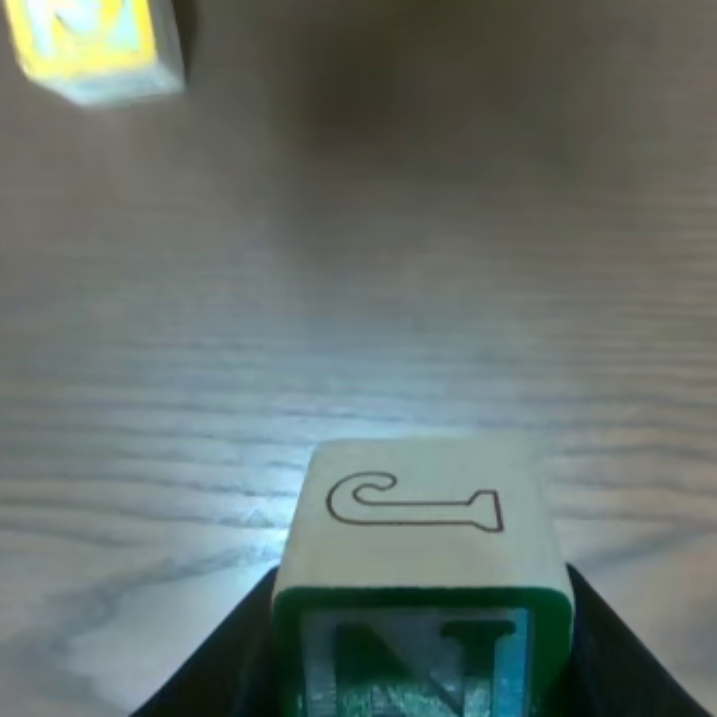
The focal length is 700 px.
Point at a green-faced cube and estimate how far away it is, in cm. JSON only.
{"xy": [420, 606], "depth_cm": 6.8}
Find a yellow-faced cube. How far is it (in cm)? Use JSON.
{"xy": [93, 20], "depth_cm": 15.4}
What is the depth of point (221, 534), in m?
0.21
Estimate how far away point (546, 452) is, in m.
0.21
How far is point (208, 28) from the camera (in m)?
0.18
